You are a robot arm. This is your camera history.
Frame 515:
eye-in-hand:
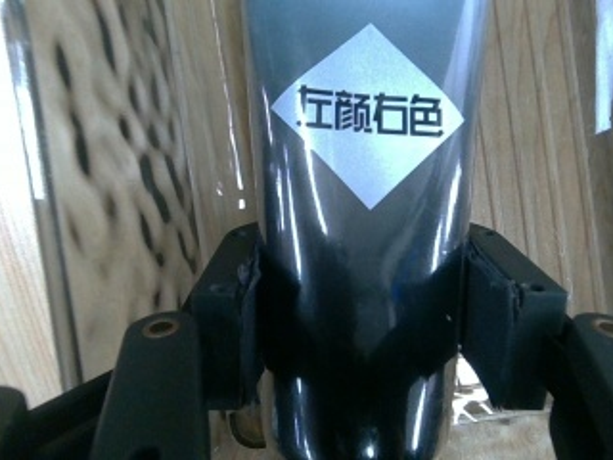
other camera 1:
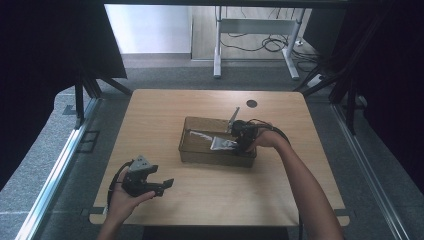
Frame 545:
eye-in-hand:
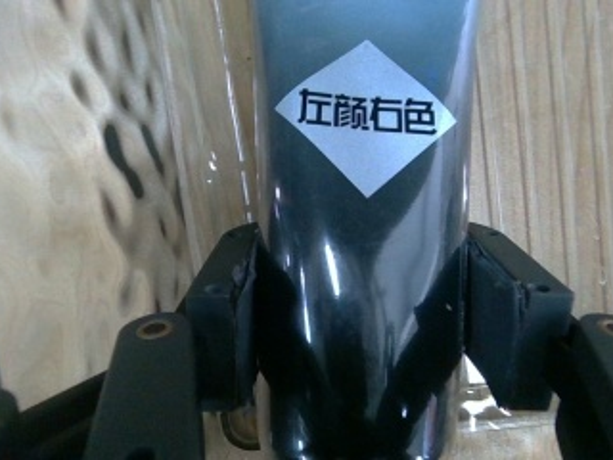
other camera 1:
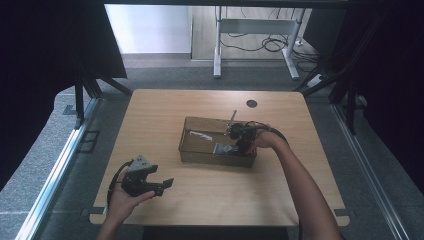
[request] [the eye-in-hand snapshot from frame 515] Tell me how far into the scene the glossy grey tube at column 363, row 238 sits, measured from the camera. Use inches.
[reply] 2.9 in
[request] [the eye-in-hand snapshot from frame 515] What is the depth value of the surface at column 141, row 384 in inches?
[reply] 2.2 in
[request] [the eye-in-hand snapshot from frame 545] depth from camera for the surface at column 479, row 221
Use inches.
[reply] 4.7 in
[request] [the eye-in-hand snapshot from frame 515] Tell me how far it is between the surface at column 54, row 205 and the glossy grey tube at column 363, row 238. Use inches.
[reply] 2.1 in
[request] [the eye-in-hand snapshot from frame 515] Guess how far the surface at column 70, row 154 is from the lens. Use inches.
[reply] 3.0 in
